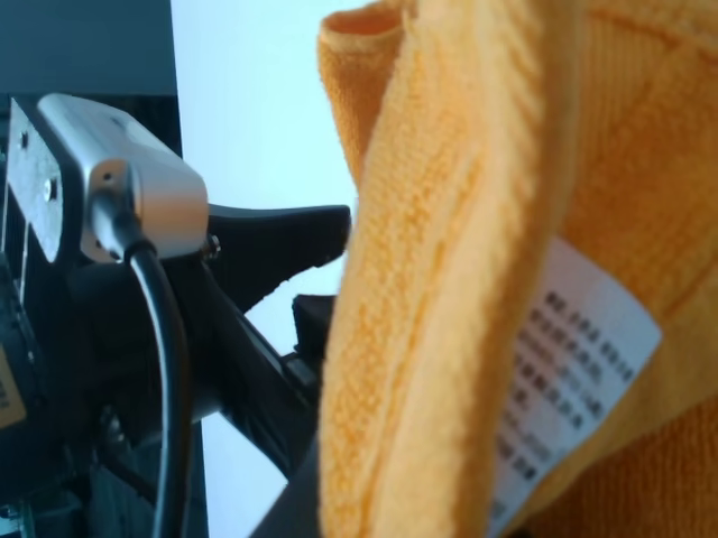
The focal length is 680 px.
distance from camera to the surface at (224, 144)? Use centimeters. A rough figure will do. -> 42 cm.
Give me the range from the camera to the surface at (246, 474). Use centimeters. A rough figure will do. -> 50 cm.
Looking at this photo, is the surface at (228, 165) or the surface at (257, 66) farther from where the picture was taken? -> The surface at (228, 165).
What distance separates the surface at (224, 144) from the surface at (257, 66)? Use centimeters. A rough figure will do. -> 7 cm.
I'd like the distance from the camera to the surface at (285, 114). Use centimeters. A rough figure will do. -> 34 cm.
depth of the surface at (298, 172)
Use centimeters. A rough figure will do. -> 34 cm.
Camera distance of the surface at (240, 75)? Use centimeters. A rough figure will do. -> 39 cm.
